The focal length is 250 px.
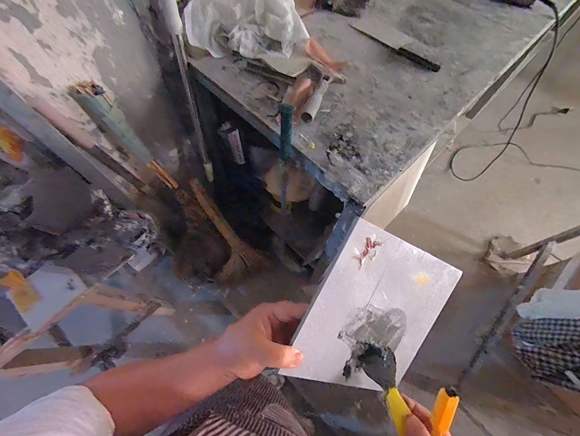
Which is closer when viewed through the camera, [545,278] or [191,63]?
[191,63]

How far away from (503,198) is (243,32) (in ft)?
4.823

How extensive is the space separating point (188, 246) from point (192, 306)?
1.260 ft

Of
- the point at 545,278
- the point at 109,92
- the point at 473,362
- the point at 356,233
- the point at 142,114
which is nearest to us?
the point at 356,233

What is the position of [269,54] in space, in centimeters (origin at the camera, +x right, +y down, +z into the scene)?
(-5.3, -40.9, 63.6)

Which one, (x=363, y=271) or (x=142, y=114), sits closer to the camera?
(x=363, y=271)

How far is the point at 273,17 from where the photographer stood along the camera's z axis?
596mm

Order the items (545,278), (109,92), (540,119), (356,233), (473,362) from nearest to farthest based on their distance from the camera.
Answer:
(356,233), (109,92), (473,362), (545,278), (540,119)

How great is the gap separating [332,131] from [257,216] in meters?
0.563

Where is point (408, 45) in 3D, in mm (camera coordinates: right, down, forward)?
(315, -457, 671)

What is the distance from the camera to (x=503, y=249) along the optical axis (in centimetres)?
122.3

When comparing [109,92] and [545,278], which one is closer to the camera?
[109,92]

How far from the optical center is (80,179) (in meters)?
0.685

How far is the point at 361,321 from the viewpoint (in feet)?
1.030

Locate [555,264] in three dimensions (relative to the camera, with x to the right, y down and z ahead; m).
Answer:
(1.016, 0.177, 0.970)

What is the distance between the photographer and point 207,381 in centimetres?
30.2

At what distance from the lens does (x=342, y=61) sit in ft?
2.056

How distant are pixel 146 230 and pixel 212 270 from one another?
51.3cm

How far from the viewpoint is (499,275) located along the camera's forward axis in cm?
113.8

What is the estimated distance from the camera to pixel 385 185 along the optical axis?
0.492m

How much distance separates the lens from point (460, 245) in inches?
48.51

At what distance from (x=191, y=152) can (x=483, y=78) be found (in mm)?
872

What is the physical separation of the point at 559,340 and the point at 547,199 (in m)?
1.071
